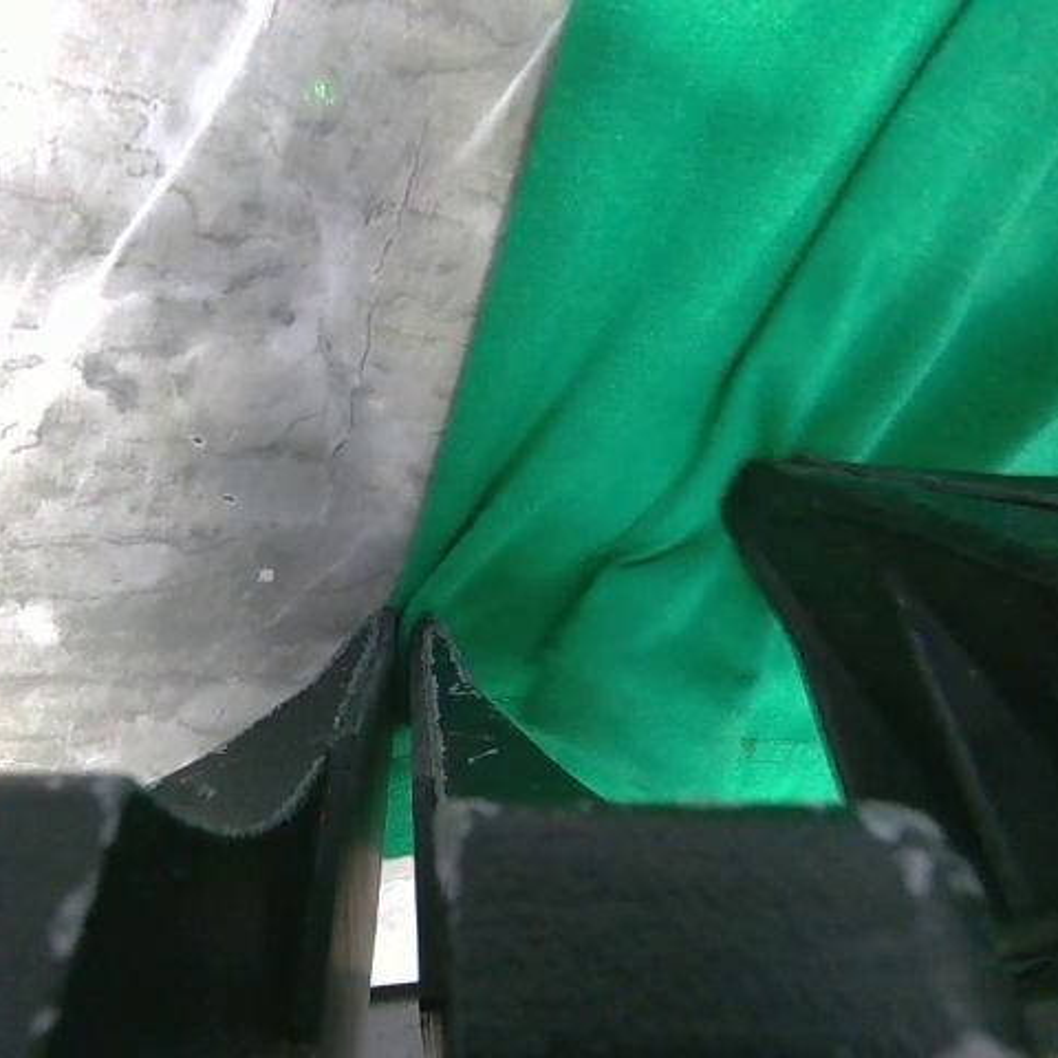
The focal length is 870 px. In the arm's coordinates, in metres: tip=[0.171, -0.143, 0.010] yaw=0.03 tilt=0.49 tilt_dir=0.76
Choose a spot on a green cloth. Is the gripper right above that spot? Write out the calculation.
Green cloth: pixel (838, 230)
Spot straight below the gripper: (396, 628)
Offset right in the image ≈ 0.073 m
Offset up in the image ≈ 0.064 m
Image right, in the arm's axes = (cos(yaw), sin(yaw)) = (cos(0.03), sin(0.03)) = (1.000, 0.030)
Image up, in the arm's axes = (-sin(yaw), cos(yaw)) = (-0.030, 1.000)
Move = offset right × image right + offset up × image up = 0.073 × (1.000, 0.030) + 0.064 × (-0.030, 1.000) = (0.071, 0.066) m
Goal = tip + move = (0.171, -0.143) + (0.071, 0.066) = (0.242, -0.077) m
Length of the move = √(0.071² + 0.066²) = 0.097 m
Lined up (within 0.02 m)? 0.097 ≥ 0.02, so no
